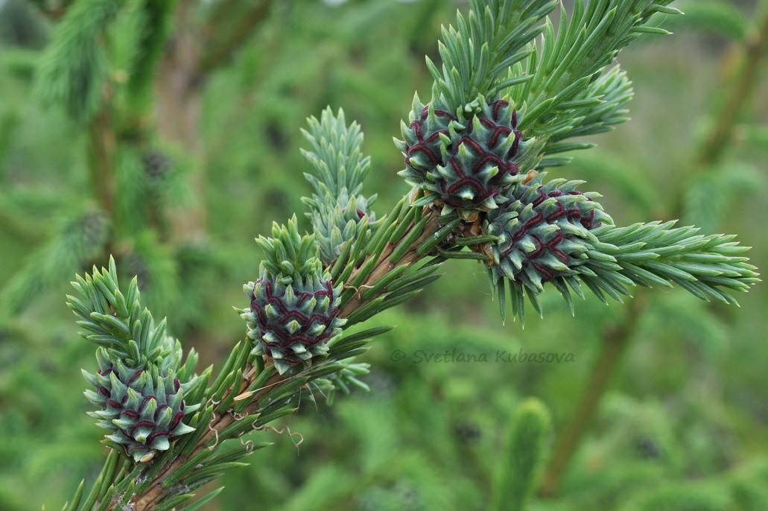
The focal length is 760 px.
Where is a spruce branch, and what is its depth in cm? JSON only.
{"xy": [600, 250], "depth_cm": 14.7}
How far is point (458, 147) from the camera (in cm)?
14.4
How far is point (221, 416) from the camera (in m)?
0.157
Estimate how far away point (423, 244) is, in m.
0.157
